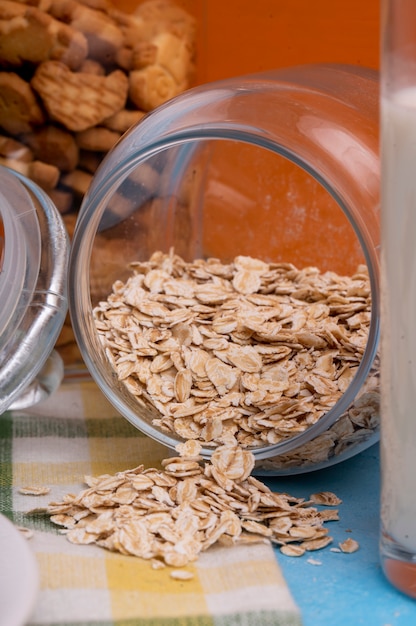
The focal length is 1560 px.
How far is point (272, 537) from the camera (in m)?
0.449
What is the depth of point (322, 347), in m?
0.490
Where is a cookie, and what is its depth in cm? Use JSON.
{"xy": [79, 94], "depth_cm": 55.2}
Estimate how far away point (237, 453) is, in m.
0.465
